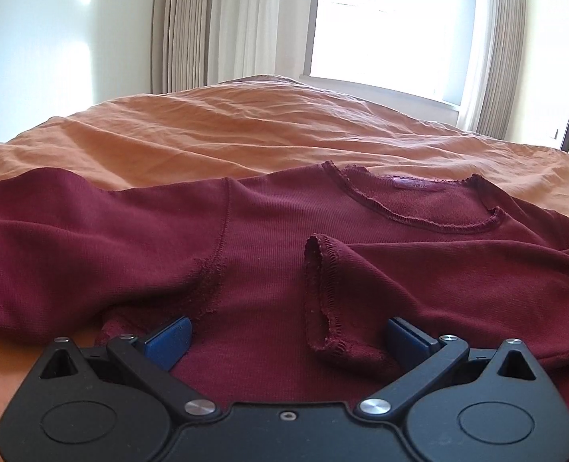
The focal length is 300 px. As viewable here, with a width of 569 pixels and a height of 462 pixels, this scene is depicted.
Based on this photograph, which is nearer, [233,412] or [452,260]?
[233,412]

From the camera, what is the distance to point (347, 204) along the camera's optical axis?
0.234 m

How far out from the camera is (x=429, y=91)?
2.700m

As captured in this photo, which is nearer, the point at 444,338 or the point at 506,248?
the point at 444,338

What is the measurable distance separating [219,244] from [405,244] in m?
0.120

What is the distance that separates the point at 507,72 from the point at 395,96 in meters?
1.123

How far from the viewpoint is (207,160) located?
0.982 feet

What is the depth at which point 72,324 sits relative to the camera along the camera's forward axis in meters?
0.119

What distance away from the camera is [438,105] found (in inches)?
89.27

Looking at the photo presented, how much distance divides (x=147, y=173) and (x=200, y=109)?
0.606 feet

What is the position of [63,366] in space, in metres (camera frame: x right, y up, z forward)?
(-0.074, -0.043, 0.071)

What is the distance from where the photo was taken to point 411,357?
10.7 centimetres

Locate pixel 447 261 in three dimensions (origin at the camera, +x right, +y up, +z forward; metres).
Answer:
(0.106, -0.019, 0.174)

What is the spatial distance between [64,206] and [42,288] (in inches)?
2.72

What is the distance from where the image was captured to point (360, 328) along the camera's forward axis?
139 mm

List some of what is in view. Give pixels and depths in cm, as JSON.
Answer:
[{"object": "cuff", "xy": [324, 293], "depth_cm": 14.8}, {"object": "orange bedspread", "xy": [244, 133], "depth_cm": 37.4}]

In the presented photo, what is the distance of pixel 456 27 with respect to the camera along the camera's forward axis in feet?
7.139

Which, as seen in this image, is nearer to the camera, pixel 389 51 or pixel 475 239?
pixel 475 239
